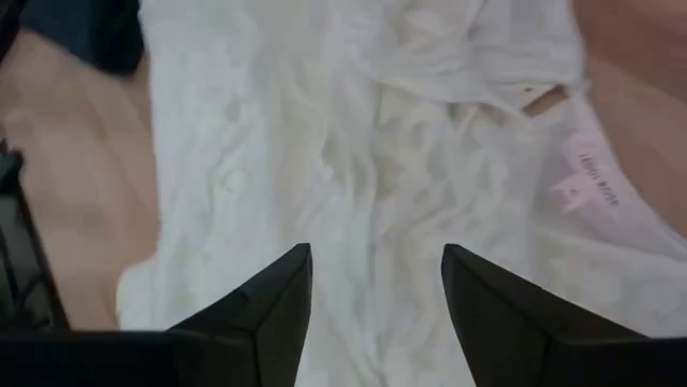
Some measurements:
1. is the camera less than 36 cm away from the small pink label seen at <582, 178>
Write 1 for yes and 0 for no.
1
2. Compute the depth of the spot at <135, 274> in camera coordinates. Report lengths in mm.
Looking through the camera, the spot at <135, 274> is about 308 mm away.
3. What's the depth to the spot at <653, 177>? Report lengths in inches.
The camera is separated from the spot at <653, 177> by 6.3 in.
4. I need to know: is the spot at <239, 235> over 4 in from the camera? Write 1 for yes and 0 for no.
1
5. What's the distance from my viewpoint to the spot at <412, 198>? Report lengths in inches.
The camera sees the spot at <412, 198> at a depth of 8.2 in.
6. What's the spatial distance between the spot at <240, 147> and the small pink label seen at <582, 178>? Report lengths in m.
distance from the spot at <240, 147> to the small pink label seen at <582, 178> is roughly 0.225 m
